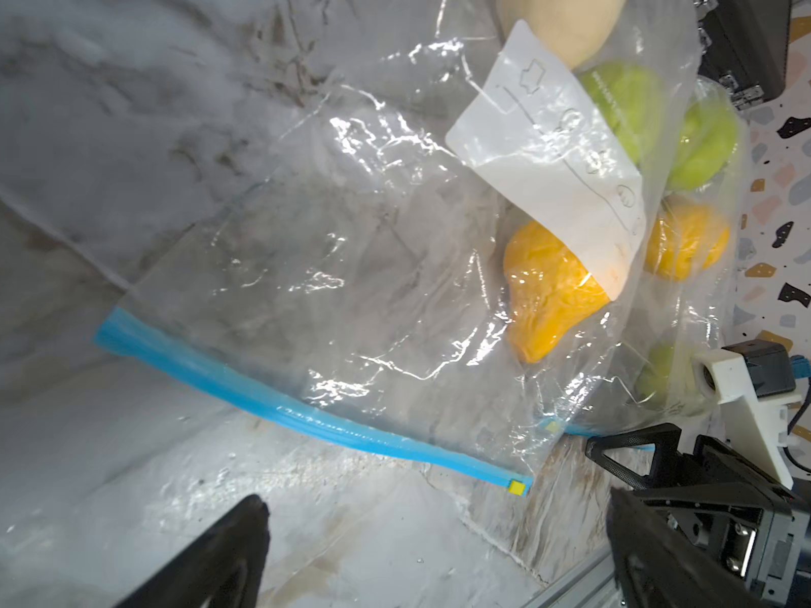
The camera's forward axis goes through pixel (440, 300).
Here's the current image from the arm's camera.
- Tell me the x, y, z offset in mm from the gripper's fingertips to the white label, along camera axes x right, y down, z forward.
= 54, -121, 68
- What move, in mm along the camera axes (x right, y down, z forward), would bring the gripper's fingertips exactly to the yellow slider?
= 61, 68, 156
